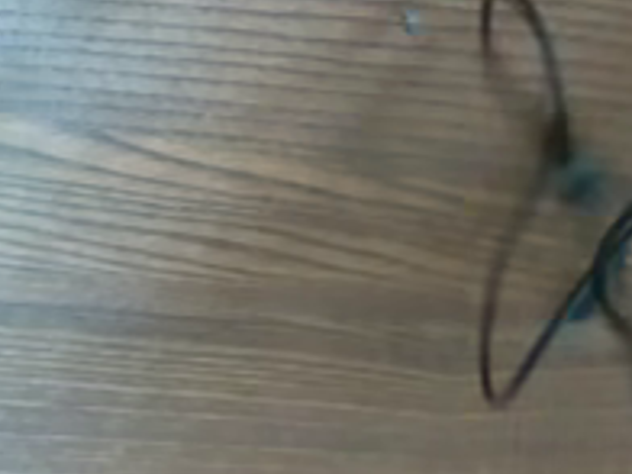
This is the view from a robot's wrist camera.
Range to the surface at x=130, y=217?
a: 252 mm
b: 431 mm
c: 737 mm

b: 431 mm

Range to the surface at x=401, y=391?
a: 510 mm
b: 903 mm

a: 510 mm

Less than 700 mm from the camera: is that where the surface at x=333, y=272 is?
a: No
b: Yes

b: Yes

